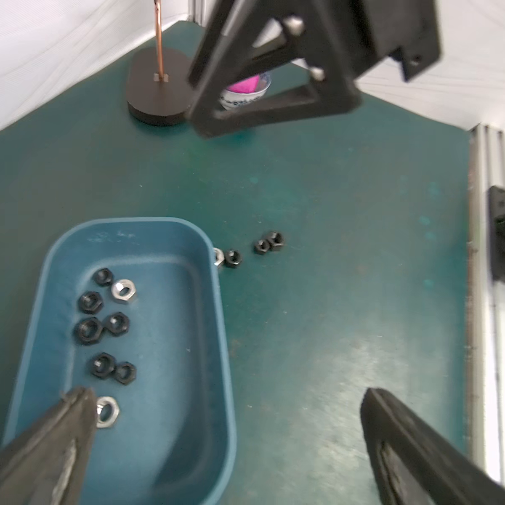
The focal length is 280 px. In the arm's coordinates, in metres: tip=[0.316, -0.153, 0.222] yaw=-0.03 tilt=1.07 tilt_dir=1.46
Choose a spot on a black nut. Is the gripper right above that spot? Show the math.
Black nut: at (103, 363)
Going straight down, the gripper lands at: (200, 433)
Gap right in the image ≈ -0.100 m
Gap up in the image ≈ 0.055 m
Image right, in the arm's axes = (cos(yaw), sin(yaw)) = (cos(-0.03), sin(-0.03)) = (1.000, -0.030)
Image up, in the arm's axes = (-sin(yaw), cos(yaw)) = (0.030, 1.000)
Move = gap right × image right + gap up × image up = -0.100 × (1.000, -0.030) + 0.055 × (0.030, 1.000) = (-0.098, 0.058) m
Goal = tip + move = (0.316, -0.153) + (-0.098, 0.058) = (0.218, -0.095) m
Length of the move = √((-0.098)² + 0.058²) = 0.114 m
Lined up (within 0.02 m)? 0.114 ≥ 0.02, so no
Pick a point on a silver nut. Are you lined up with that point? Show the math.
Silver nut: at (105, 402)
Going straight down, the gripper lands at: (200, 433)
Gap right in the image ≈ -0.090 m
Gap up in the image ≈ 0.022 m
Image right, in the arm's axes = (cos(yaw), sin(yaw)) = (cos(-0.03), sin(-0.03)) = (1.000, -0.030)
Image up, in the arm's axes = (-sin(yaw), cos(yaw)) = (0.030, 1.000)
Move = gap right × image right + gap up × image up = -0.090 × (1.000, -0.030) + 0.022 × (0.030, 1.000) = (-0.089, 0.025) m
Goal = tip + move = (0.316, -0.153) + (-0.089, 0.025) = (0.227, -0.128) m
Length of the move = √((-0.089)² + 0.025²) = 0.092 m
Lined up (within 0.02 m)? 0.092 ≥ 0.02, so no
